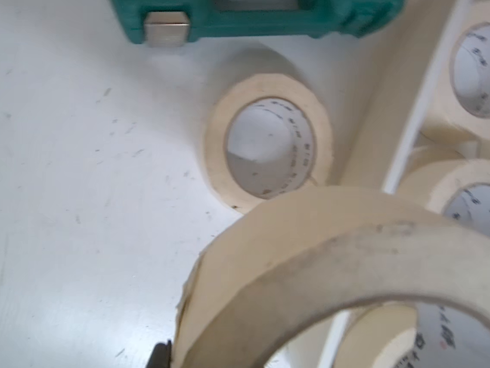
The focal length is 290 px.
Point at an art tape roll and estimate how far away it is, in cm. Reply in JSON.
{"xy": [268, 137], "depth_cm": 27.7}
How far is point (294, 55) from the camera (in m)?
0.276
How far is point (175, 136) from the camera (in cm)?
26.2
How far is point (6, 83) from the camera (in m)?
0.237
